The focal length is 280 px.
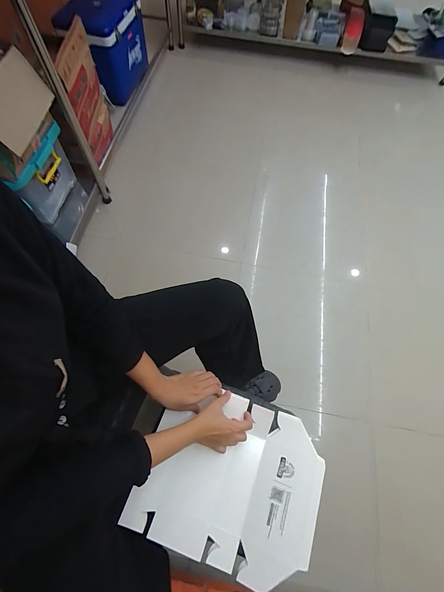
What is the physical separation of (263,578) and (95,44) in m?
2.11

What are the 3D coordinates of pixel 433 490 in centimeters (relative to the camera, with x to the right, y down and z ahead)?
(76.9, 70.7, 100.1)

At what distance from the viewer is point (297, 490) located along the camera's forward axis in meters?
0.54

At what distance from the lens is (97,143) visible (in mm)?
1360

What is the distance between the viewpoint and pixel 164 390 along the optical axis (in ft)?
1.75

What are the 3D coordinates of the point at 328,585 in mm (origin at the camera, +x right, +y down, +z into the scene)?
(339, 925, 878)

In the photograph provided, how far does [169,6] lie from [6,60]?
148.1 centimetres

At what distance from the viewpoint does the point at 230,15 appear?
1849mm

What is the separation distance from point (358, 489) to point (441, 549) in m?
0.28

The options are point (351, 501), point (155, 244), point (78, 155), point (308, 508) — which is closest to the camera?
point (308, 508)

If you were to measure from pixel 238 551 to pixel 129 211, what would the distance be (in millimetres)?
1476

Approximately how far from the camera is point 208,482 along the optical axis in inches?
22.30

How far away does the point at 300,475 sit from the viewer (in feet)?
1.81

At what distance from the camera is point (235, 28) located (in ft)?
6.27

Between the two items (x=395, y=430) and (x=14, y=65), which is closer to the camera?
(x=14, y=65)

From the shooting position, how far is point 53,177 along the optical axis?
1.11 meters

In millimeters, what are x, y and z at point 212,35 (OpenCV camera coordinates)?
(-66, -1865, 1972)

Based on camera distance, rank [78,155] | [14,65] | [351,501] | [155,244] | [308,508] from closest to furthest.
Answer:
[308,508], [14,65], [351,501], [78,155], [155,244]

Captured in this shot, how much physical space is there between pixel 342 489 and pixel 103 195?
167.4cm

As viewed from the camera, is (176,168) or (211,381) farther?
(176,168)

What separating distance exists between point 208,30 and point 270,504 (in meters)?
2.62

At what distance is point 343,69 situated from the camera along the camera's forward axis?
2106 millimetres

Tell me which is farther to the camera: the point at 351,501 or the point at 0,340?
the point at 351,501
